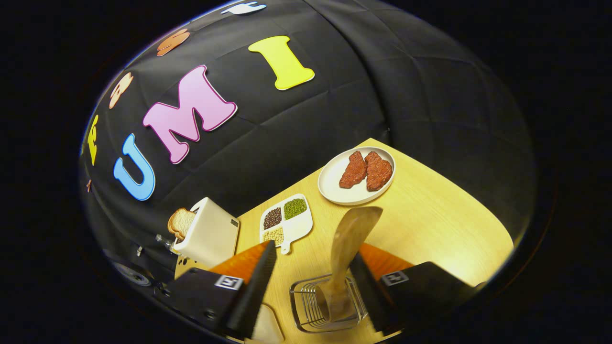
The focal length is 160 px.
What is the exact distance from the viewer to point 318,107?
561mm

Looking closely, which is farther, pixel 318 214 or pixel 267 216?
pixel 267 216

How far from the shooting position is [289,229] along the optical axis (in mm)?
351

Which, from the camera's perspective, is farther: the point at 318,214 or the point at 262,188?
the point at 262,188

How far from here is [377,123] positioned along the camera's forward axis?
2.247 ft

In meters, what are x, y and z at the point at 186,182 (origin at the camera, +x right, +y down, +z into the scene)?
(-0.503, 0.031, 0.490)

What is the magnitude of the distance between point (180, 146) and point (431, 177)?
800 millimetres

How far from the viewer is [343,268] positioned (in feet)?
0.33

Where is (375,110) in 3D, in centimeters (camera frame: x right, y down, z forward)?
(33.8, -37.2, 64.7)

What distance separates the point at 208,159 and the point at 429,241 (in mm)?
698

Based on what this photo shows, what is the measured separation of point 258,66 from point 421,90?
689 mm

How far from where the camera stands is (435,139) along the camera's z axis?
21.40 inches

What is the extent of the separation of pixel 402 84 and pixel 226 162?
0.85 metres

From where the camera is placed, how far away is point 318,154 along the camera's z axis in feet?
2.12

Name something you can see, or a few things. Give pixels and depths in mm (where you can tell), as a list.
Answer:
- plate (334, 188): 392 mm
- wooden spoon (351, 239)
- wire chopstick holder (327, 306)
- white toaster (208, 236): 325 mm

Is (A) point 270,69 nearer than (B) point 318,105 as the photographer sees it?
Yes

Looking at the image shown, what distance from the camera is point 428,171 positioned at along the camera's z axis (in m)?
0.28

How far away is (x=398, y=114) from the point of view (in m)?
0.61
